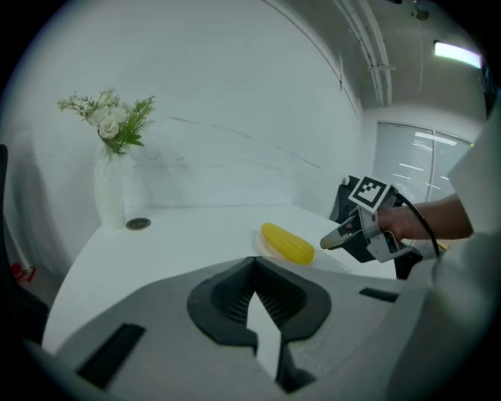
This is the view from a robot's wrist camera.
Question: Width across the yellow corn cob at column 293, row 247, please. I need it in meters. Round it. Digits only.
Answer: 0.05

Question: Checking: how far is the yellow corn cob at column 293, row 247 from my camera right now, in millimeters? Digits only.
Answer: 243

